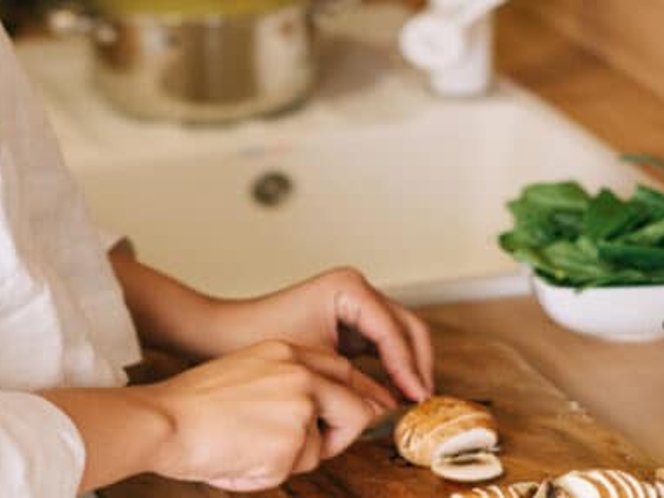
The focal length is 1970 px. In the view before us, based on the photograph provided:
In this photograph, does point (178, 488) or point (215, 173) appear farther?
point (215, 173)

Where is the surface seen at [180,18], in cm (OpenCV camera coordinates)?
(-13, -20, 169)

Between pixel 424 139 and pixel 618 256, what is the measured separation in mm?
494

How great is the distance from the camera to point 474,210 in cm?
178

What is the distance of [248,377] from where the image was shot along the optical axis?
1027 millimetres

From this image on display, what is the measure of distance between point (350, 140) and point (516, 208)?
0.40 m

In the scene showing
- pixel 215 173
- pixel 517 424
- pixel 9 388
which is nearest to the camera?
pixel 9 388

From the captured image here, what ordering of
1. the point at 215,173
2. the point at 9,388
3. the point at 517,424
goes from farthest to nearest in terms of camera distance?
the point at 215,173 > the point at 517,424 > the point at 9,388

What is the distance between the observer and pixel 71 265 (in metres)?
1.16

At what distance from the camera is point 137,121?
1736 mm

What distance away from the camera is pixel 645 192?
1.34 meters

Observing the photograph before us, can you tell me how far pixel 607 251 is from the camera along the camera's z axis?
129 cm

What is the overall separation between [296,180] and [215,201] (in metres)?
0.08

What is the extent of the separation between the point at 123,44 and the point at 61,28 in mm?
63

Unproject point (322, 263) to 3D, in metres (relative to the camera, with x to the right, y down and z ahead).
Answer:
(-0.01, 0.01, 1.72)

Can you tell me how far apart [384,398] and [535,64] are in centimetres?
77

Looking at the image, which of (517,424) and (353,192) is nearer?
(517,424)

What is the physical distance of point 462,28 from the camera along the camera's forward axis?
67.4 inches

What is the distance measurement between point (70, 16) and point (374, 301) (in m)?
0.57

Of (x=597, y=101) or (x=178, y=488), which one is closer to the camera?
(x=178, y=488)

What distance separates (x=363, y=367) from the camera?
1.26 meters

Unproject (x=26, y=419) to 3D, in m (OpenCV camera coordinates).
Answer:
(-0.14, 0.08, 0.89)

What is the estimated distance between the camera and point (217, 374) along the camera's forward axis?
1.03m
